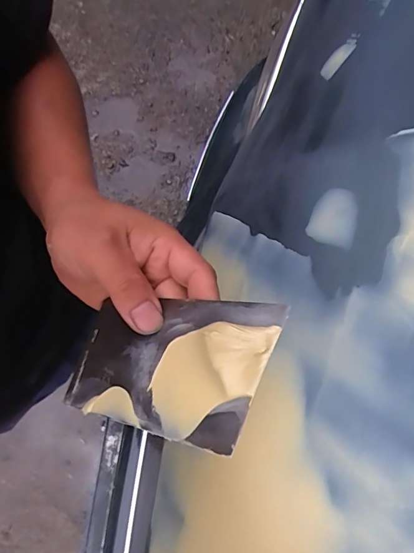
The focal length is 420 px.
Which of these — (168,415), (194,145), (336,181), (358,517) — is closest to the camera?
(168,415)

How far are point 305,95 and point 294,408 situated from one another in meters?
0.246

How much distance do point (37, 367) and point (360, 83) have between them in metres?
0.386

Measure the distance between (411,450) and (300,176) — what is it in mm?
196

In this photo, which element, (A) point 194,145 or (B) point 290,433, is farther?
(A) point 194,145

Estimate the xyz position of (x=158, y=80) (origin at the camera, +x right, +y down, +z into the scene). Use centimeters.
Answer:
(-16.0, -64.1, 138.8)

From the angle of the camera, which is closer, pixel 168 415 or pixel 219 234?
pixel 168 415

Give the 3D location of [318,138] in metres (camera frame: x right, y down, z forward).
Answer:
(0.084, -0.105, 0.321)

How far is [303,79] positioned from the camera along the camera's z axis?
0.356m

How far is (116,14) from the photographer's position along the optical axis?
1445 millimetres

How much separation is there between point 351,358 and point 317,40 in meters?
0.293

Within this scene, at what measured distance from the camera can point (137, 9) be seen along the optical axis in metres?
1.443

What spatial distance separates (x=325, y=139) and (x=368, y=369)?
169mm

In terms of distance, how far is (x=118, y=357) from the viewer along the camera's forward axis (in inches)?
9.92

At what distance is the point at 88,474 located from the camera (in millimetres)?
1217

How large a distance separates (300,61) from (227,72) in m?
1.083

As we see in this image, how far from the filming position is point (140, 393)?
9.05 inches

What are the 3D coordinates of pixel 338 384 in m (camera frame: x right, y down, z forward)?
(0.081, 0.067, 0.262)

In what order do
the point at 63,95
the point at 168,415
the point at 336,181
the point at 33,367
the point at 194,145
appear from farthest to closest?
the point at 194,145, the point at 33,367, the point at 63,95, the point at 336,181, the point at 168,415

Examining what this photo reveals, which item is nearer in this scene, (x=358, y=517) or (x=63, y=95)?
(x=358, y=517)

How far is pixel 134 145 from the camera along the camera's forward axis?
136.2 centimetres

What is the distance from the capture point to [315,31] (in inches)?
15.43

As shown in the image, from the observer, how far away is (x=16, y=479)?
3.987 feet
